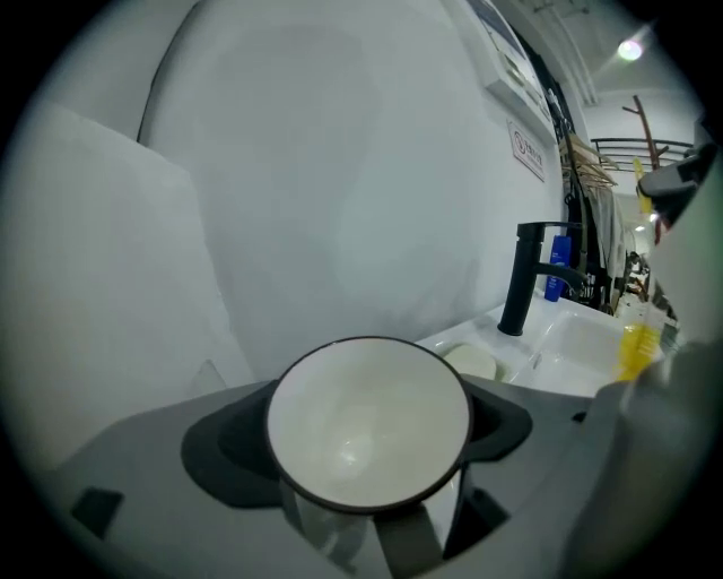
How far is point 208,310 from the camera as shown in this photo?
13.2cm

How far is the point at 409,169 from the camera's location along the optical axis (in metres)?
0.193

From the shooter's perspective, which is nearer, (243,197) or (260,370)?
(243,197)

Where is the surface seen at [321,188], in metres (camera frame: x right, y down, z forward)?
(-0.047, -0.110, 0.163)

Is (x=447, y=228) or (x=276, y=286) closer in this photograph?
(x=276, y=286)

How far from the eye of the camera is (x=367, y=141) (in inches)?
6.49

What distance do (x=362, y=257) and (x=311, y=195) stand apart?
0.296 feet

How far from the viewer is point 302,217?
0.164 m

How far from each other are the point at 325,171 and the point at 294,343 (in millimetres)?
202

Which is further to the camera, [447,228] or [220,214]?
[447,228]

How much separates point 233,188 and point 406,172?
0.202 metres

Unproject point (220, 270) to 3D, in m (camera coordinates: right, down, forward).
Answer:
(-0.149, -0.021, 0.144)

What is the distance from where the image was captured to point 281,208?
0.154m

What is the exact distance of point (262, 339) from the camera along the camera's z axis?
178mm

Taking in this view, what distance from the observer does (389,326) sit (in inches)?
9.52

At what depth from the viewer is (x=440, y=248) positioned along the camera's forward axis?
24.4cm

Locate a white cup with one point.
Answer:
(368, 425)

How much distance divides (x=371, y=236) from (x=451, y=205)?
5.85 inches
